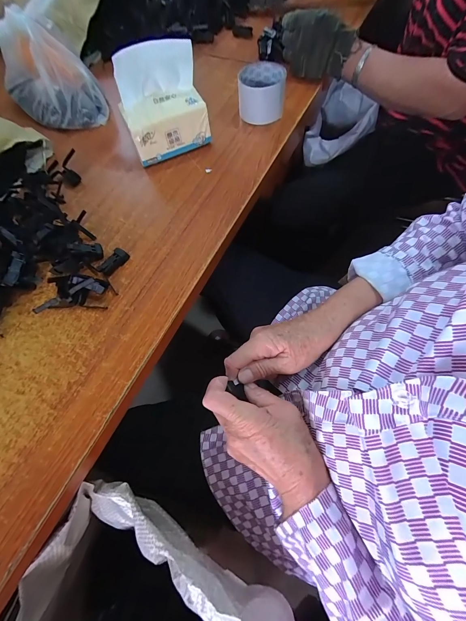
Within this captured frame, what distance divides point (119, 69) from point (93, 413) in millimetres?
497

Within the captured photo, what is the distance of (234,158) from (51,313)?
1.305 ft

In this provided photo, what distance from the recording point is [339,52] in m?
0.51

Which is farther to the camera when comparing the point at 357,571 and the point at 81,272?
the point at 81,272

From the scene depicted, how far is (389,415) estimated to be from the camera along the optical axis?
194 millimetres

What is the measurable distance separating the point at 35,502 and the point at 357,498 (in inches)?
12.41

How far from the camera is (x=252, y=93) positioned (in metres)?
0.47

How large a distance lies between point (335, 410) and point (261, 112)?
1.730 feet

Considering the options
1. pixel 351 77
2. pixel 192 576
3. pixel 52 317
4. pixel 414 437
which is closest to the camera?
pixel 414 437

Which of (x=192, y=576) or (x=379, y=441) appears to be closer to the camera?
(x=379, y=441)

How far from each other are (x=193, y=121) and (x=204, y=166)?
0.222ft

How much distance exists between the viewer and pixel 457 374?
0.18 meters

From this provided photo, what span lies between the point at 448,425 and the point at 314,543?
0.15 metres

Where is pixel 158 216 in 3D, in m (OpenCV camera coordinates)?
(-0.121, -0.153, 0.440)

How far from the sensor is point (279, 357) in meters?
0.29

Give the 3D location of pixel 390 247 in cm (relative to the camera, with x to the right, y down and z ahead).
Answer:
(18.5, -7.4, 31.8)

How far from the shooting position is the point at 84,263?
40.0cm

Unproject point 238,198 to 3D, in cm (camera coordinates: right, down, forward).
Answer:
(0.8, -18.3, 44.1)

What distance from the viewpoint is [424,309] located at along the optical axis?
21.7 cm

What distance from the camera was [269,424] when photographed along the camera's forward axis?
0.24 meters

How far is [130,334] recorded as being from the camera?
0.36 m

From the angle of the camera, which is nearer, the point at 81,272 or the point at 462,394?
the point at 462,394

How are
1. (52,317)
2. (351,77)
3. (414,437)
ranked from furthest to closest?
1. (351,77)
2. (52,317)
3. (414,437)
